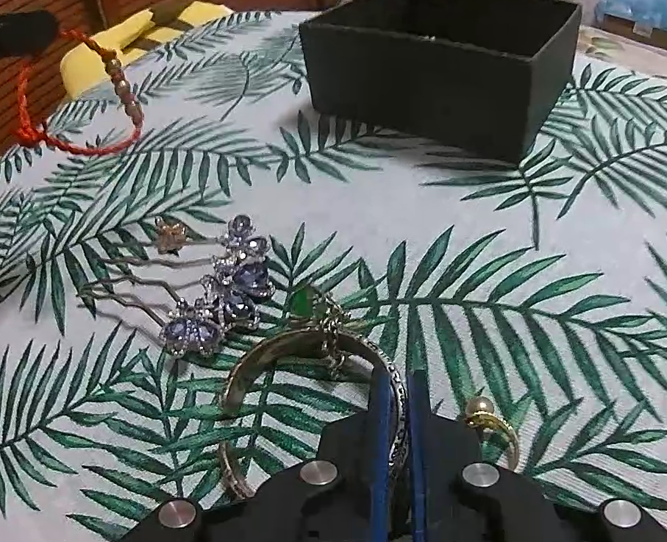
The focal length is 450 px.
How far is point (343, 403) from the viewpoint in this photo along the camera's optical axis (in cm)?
13.8

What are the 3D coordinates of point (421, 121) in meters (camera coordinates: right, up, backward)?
(0.043, 0.076, -0.218)

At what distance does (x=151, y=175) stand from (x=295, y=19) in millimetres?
254

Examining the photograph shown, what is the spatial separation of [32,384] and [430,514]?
17.0 cm

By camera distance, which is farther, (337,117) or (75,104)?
(75,104)

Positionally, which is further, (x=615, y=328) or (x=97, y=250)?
(x=97, y=250)

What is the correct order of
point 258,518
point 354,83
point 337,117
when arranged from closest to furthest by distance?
point 258,518
point 354,83
point 337,117

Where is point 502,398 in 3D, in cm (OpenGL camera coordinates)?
(5.1, -4.0, -12.9)

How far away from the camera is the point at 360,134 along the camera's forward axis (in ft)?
0.78

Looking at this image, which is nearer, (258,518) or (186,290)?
(258,518)

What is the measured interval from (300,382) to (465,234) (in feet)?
0.29

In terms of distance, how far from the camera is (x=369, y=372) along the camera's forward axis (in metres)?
0.14

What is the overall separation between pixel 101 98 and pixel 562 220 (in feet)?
1.26

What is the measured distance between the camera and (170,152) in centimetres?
25.7

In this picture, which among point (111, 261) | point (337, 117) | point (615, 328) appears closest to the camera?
point (615, 328)

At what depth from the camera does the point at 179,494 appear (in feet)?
0.41

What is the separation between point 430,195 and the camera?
7.71 inches

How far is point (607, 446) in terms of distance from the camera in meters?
0.11

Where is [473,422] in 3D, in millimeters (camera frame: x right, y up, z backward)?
(40, -45, -123)

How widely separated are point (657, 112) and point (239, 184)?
0.26 m

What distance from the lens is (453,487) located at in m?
0.08

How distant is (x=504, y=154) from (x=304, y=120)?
0.12 meters

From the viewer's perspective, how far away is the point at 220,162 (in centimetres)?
23.9
